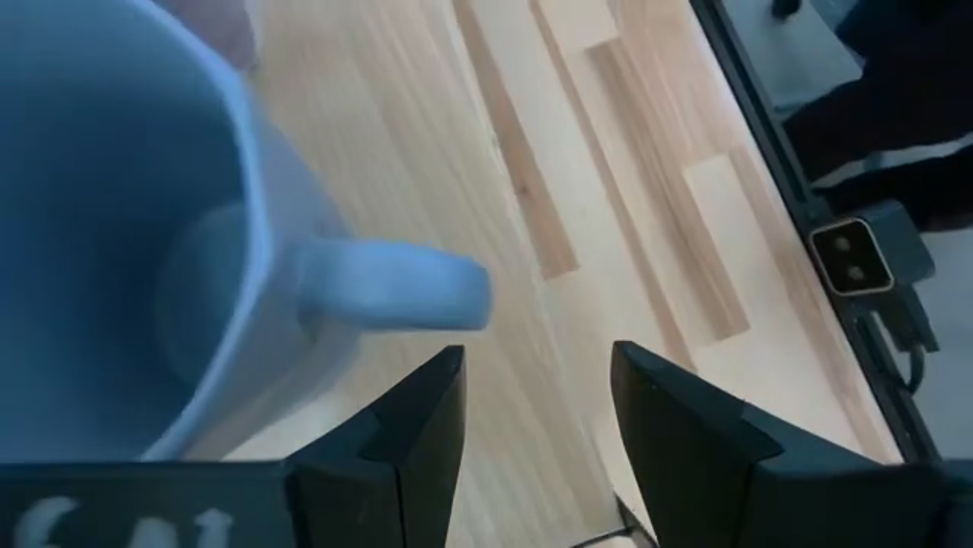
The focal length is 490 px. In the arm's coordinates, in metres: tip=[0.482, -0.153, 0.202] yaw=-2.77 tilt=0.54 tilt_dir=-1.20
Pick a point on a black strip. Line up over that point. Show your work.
Black strip: pixel (906, 425)
Where the gripper would land: (524, 369)
Offset right in the picture ≈ 0.244 m
Offset up in the picture ≈ -0.034 m
Picture right, in the arm's axes = (cos(yaw), sin(yaw)) = (cos(-2.77), sin(-2.77)) = (-0.932, -0.363)
Picture up, in the arm's axes = (-sin(yaw), cos(yaw)) = (0.363, -0.932)
Move = offset right · picture right + offset up · picture up = 0.244 · (-0.932, -0.363) + (-0.034) · (0.363, -0.932) = (-0.240, -0.057) m
Goal = tip + move = (0.482, -0.153) + (-0.240, -0.057) = (0.242, -0.210) m
Distance to move = √((-0.240)² + (-0.057)²) = 0.247 m
Already lined up (within 0.02 m)? 0.247 ≥ 0.02, so no
